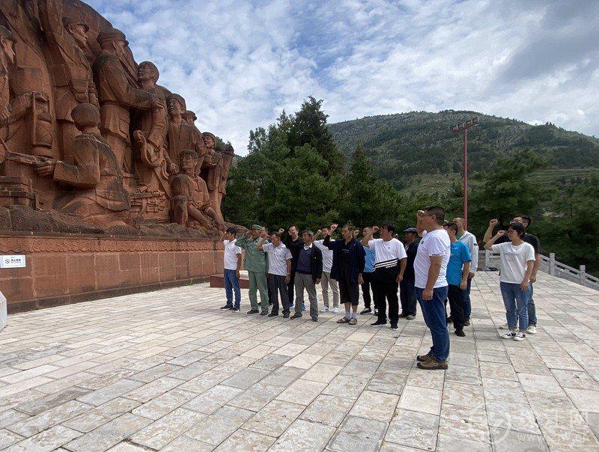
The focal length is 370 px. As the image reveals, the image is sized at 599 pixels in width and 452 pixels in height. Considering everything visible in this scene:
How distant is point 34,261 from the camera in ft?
25.4

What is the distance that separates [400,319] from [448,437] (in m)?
4.19

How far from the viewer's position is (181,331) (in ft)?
18.6

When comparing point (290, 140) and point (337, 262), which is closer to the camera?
point (337, 262)

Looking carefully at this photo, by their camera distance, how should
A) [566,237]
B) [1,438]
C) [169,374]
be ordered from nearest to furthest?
[1,438] < [169,374] < [566,237]

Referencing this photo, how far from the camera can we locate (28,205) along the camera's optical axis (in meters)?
8.75

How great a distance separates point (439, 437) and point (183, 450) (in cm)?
169

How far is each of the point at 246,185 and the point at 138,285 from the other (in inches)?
713

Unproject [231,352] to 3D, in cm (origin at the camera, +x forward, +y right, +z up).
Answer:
(447, -82, -154)

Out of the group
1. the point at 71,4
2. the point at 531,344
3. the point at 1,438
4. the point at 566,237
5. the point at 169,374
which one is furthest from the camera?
the point at 566,237

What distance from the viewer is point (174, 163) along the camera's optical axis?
15938 millimetres

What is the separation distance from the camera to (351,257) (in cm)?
612

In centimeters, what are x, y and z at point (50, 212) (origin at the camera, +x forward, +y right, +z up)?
(866, -585, 31)

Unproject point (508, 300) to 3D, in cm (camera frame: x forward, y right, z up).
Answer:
(513, 291, -104)

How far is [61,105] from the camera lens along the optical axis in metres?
10.7

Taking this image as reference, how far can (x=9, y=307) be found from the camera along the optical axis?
23.5 ft

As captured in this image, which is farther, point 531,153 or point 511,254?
point 531,153

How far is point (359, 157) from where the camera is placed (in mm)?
26000

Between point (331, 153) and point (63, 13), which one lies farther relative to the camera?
point (331, 153)

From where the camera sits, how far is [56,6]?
10.2 m

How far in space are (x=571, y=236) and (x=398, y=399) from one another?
28.8 meters

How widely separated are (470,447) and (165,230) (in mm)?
11709

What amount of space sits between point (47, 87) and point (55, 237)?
5.04 metres
